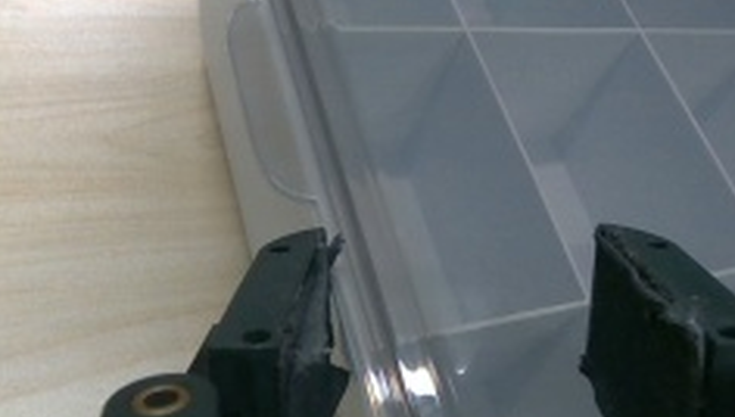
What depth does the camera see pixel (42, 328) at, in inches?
approx. 6.6 inches
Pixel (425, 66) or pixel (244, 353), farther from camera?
pixel (425, 66)
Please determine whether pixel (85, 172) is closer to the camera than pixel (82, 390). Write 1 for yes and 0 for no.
0
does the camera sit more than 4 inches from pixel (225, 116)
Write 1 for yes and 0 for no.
1
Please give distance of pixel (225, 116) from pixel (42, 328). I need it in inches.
approx. 2.9 inches
